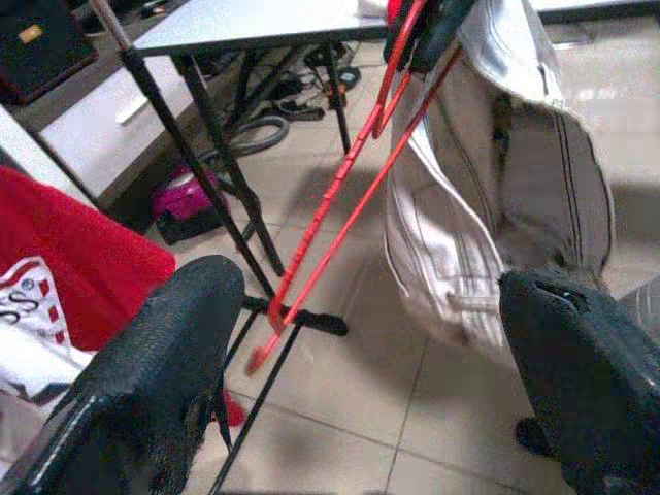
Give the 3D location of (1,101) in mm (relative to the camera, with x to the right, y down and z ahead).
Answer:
(-760, -345, 955)

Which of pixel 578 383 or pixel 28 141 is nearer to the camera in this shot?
pixel 578 383

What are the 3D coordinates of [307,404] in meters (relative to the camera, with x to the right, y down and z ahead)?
(-0.052, 0.342, 0.923)

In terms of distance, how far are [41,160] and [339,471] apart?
95.2cm

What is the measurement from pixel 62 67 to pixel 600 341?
4.160 ft

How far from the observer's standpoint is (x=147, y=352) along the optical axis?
0.205 feet

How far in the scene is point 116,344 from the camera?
0.211 feet

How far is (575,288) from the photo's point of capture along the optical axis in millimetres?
78

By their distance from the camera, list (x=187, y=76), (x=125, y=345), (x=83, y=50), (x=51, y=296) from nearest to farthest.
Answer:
(x=125, y=345), (x=51, y=296), (x=187, y=76), (x=83, y=50)

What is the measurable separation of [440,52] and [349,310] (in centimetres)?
84.2

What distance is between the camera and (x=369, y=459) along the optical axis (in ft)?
2.737

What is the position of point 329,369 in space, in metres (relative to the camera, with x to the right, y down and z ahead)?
(-0.004, 0.274, 0.958)

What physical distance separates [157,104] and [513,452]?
900 mm

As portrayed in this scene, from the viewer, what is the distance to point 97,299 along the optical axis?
0.532m

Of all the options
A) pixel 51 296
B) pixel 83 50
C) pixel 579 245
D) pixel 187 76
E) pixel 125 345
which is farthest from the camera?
pixel 83 50

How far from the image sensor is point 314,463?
0.852 metres

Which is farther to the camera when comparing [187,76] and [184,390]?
[187,76]

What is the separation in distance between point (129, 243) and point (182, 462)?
50.4 cm

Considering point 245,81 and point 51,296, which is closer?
point 51,296

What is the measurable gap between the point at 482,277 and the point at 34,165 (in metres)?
1.018

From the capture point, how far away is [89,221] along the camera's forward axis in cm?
47.4

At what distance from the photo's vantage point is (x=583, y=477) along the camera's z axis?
7.1cm

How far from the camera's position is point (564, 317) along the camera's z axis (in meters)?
0.073
